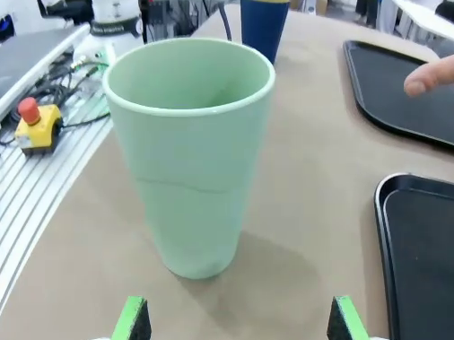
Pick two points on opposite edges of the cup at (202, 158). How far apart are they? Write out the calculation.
True size ≈ 7.4 cm
Edges: (118, 141), (254, 169)
Apparent size = √((254 − 118)² + (169 − 141)²) = 139 px
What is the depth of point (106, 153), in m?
0.348
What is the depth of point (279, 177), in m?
0.340
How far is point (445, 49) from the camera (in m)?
1.407
